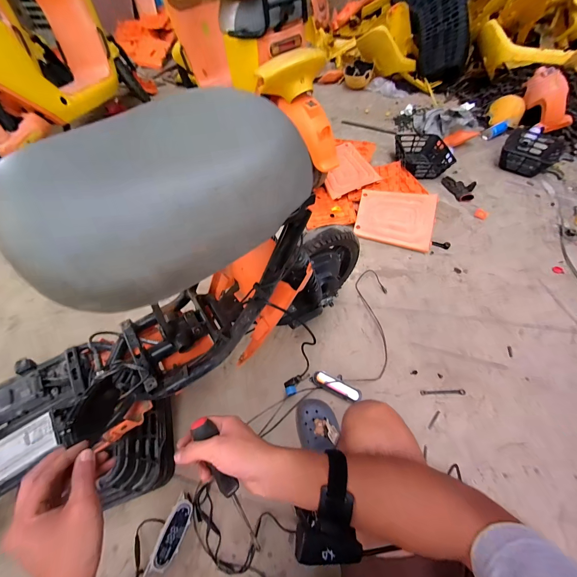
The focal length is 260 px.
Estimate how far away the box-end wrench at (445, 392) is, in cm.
80.1
